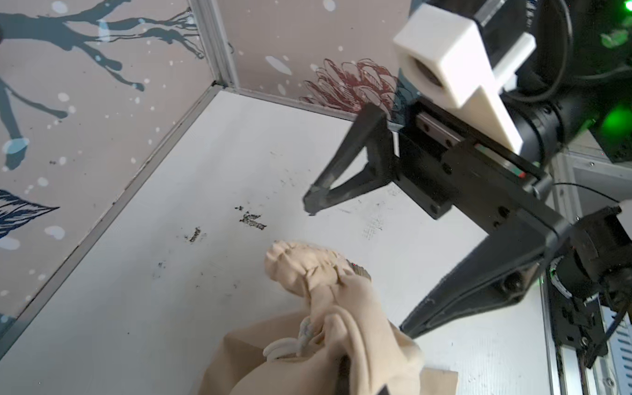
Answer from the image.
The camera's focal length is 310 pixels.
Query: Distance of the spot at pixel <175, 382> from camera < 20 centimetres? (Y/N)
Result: N
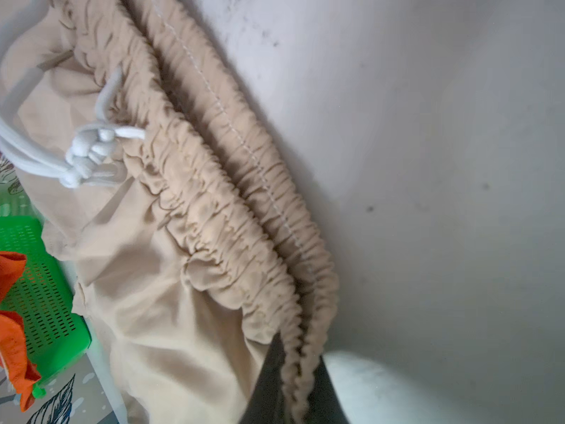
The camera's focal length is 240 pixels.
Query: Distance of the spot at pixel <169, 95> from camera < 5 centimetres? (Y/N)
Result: N
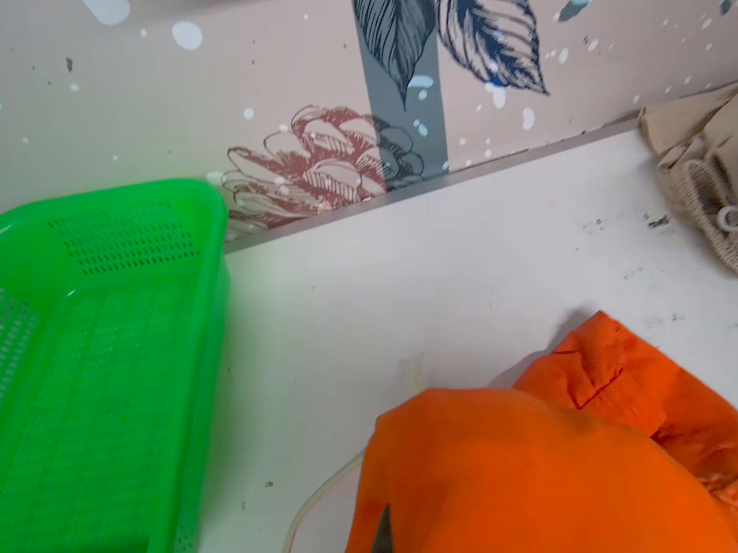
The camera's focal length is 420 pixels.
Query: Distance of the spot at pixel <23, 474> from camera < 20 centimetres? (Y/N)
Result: N
